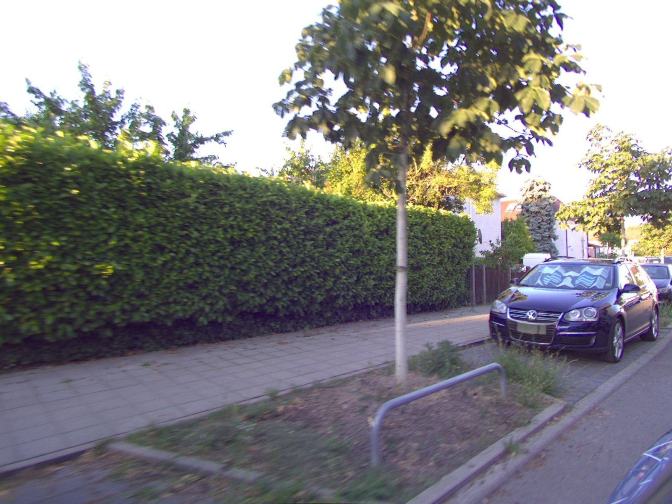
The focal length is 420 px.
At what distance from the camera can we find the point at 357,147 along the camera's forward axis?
4.14 meters

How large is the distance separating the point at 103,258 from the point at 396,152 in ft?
12.5

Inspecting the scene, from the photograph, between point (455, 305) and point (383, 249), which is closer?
point (383, 249)

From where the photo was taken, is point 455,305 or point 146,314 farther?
point 455,305

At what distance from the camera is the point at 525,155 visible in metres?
4.32

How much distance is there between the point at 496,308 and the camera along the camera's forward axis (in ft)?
21.8

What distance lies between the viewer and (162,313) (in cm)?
572

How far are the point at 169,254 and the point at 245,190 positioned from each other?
1.58 meters

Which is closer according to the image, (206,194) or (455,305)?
(206,194)

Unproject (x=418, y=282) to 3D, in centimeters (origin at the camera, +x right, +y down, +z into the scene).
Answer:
(194, 69, 996)

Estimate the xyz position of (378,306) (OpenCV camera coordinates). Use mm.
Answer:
(943, 1181, 9432)

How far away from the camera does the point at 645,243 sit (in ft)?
68.4

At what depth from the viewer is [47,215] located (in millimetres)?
4637

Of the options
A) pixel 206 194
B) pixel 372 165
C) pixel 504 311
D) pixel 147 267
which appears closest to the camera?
pixel 372 165

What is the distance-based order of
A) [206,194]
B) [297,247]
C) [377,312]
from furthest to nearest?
[377,312] → [297,247] → [206,194]

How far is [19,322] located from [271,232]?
349 centimetres

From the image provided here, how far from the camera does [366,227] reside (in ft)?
27.4

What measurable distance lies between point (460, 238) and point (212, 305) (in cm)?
730

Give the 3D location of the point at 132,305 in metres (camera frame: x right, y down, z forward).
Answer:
(-2.70, 0.68, 5.42)

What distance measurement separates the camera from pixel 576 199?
11407 millimetres

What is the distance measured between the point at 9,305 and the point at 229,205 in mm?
2973

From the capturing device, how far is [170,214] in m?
5.64

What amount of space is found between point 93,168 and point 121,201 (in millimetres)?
496
